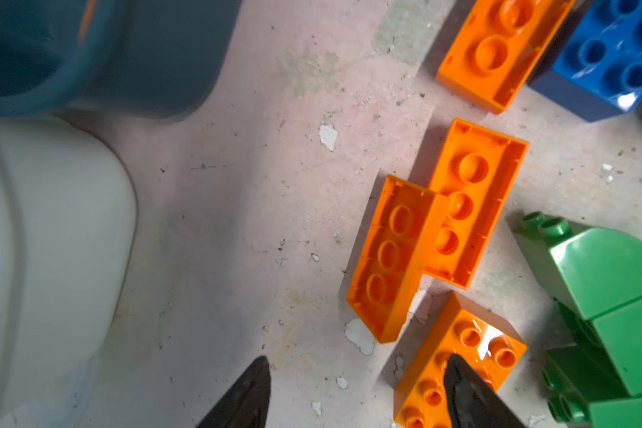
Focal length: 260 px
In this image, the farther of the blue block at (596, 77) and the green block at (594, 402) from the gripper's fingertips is the blue block.
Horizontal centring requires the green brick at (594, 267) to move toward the left.
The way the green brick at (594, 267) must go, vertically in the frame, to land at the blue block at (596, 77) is up.
